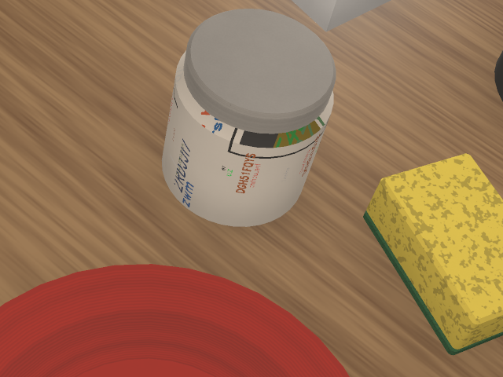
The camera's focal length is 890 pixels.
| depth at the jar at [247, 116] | 433 millimeters |
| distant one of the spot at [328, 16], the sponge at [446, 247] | the spot at [328, 16] |
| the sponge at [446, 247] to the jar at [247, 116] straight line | 133 millimeters |
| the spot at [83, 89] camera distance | 550 millimeters |
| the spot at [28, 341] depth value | 431 millimeters |
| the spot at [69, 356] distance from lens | 435 millimeters |
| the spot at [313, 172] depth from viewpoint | 543 millimeters |
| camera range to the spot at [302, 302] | 486 millimeters |
